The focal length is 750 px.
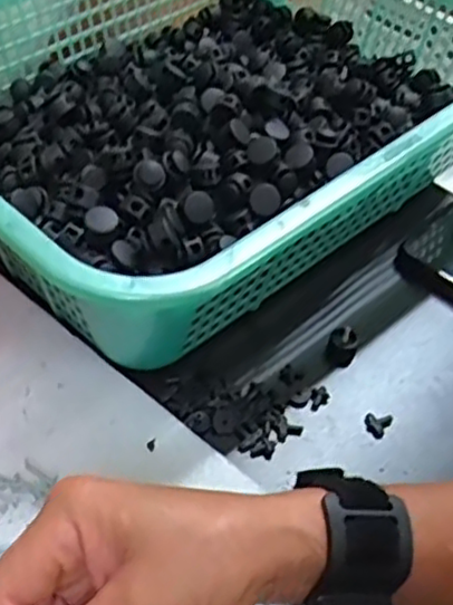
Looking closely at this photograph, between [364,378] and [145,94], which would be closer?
[364,378]

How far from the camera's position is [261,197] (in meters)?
0.417

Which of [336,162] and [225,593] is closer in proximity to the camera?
[225,593]

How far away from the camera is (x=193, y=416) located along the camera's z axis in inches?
16.02

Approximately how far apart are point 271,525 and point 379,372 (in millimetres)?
196

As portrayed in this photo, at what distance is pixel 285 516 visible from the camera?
274 millimetres

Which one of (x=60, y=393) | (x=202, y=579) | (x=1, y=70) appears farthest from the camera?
(x=1, y=70)

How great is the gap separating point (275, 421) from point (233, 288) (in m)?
0.077

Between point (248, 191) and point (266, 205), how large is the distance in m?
0.013

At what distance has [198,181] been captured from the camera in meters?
0.420

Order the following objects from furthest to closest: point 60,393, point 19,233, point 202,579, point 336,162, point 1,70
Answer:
1. point 1,70
2. point 336,162
3. point 60,393
4. point 19,233
5. point 202,579

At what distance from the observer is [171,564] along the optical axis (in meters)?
0.247

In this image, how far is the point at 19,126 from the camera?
1.585ft

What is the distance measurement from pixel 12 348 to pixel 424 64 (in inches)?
15.09

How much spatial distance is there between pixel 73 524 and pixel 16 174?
24.2 centimetres

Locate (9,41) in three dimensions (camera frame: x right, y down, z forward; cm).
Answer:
(-15.1, -17.8, 54.5)

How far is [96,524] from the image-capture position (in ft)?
0.830

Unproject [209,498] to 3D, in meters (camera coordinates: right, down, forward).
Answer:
(-0.006, 0.073, 0.274)

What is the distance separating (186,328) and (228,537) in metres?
0.165

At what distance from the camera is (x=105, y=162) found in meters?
0.413

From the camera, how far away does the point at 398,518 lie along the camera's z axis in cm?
28.9

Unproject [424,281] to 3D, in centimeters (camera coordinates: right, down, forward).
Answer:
(12.9, -1.2, 50.5)

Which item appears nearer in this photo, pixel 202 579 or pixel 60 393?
pixel 202 579
